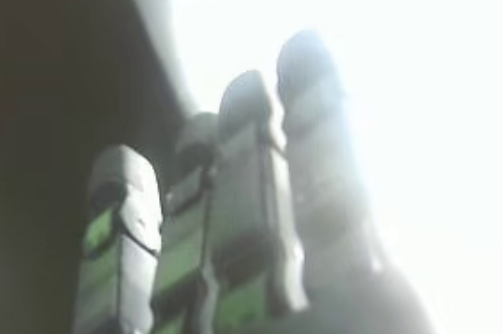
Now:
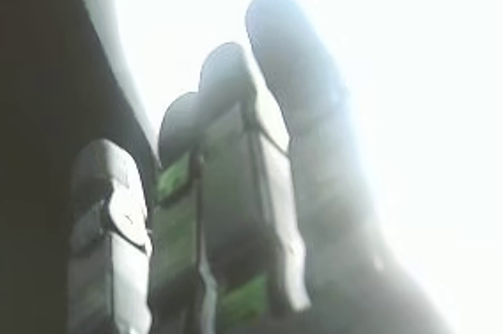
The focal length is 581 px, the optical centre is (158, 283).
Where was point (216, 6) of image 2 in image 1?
[290, 20]
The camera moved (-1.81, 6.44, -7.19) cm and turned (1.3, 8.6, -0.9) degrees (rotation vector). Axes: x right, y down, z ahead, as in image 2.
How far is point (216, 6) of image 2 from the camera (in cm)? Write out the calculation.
Same point in image 1: (290, 20)
Lens distortion: small
With the camera's turn undone = (290, 20) rotated by (-1.3, -8.6, 0.9) degrees = (204, 43)
Parallax in y = 43 - 6 = 37 px
Pixels from centre = 43 - 283 = -240 px
Depth = (focal length × move down - pixels from centre × move ahead) / parallax = (581 × 6.44 - (-240) × (-7.19)) / 37 = (3741.64 - 1725.6) / 37 = 2016.04 / 37 = 54.5 cm
